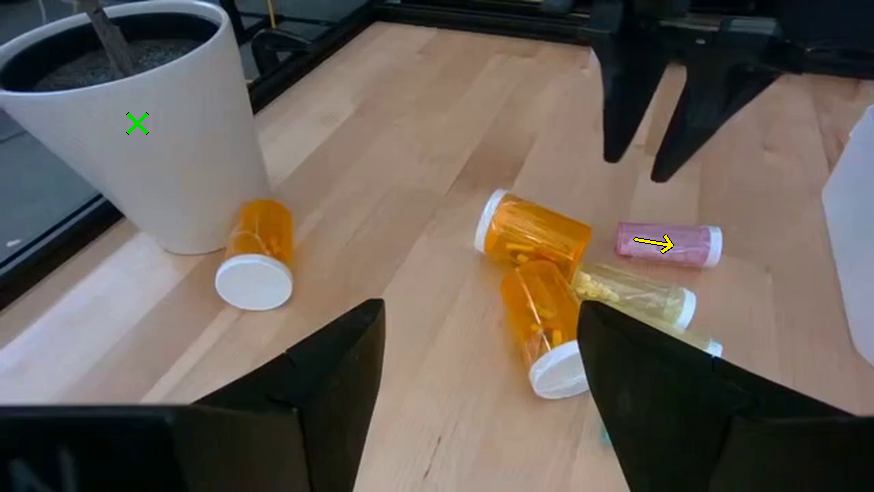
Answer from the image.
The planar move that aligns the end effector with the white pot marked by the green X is 0.177 m to the left and 0.039 m up.
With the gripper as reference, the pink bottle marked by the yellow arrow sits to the right.
